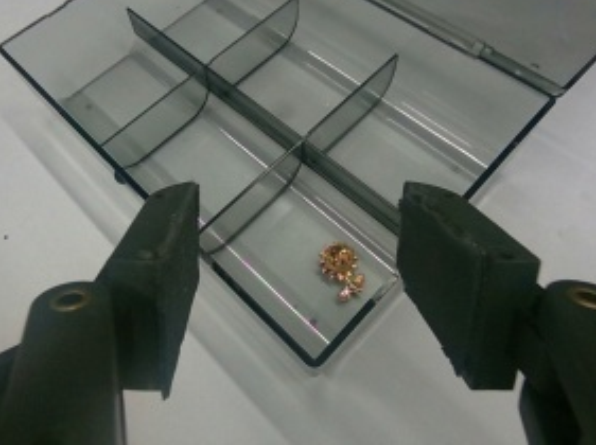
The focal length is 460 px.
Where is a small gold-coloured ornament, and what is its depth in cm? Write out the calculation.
Pixel: (340, 261)
Endpoints: (328, 246), (356, 293)
Size in the image = √((356 - 328)² + (293 - 246)²) = 55 px
Real size ≈ 2.1 cm
Distance = focal length × real size / size in the image = 460 × 2.1 / 55 = 17.6 cm
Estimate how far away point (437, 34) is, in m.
0.18
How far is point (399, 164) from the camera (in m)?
0.20
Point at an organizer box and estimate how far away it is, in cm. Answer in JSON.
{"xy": [73, 64], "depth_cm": 22.9}
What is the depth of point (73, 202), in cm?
20.7
